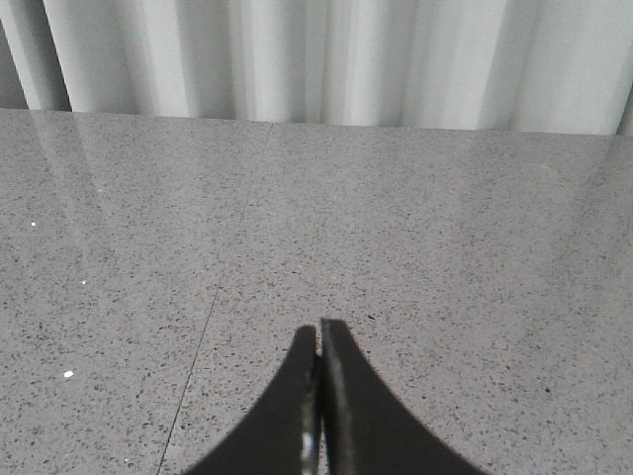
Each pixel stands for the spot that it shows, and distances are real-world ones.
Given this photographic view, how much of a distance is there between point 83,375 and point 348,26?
19.29 inches

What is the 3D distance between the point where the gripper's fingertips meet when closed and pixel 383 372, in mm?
232

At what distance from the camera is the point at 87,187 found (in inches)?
20.48

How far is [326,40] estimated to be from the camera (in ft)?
2.086

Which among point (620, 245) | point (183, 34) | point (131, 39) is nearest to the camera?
point (620, 245)

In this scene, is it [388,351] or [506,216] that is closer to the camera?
[388,351]

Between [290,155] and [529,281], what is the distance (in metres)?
0.307

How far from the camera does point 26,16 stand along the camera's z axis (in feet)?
2.026

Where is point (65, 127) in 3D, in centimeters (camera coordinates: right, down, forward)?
(-32.3, -12.9, 64.1)

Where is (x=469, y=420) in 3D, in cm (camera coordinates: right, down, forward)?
(9.7, 12.1, 30.7)

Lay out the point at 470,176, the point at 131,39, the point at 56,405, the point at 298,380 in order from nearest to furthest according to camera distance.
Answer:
the point at 298,380 < the point at 56,405 < the point at 470,176 < the point at 131,39

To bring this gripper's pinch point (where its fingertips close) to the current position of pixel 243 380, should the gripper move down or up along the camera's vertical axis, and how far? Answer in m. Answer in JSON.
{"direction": "down", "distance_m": 0.071}

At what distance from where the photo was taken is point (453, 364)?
0.342 meters

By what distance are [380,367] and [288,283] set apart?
0.107m

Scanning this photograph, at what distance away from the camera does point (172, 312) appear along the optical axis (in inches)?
14.78

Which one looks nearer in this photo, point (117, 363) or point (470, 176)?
point (117, 363)

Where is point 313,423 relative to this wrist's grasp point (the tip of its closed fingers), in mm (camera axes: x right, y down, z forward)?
(-3, -1, -40)

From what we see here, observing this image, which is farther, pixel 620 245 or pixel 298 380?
pixel 620 245

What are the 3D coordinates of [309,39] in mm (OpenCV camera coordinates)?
(-5, -242, 633)

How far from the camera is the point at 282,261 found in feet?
1.404

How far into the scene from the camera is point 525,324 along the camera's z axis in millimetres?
375

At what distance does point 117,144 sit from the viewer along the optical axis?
60.5 cm

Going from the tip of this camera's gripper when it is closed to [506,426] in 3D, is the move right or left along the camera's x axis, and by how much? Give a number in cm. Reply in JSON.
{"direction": "right", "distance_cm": 11.7}

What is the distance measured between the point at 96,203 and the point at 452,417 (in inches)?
15.22

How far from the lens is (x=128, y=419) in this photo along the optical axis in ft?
0.988

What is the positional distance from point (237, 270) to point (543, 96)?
0.495 meters

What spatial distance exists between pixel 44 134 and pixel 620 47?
72.4 centimetres
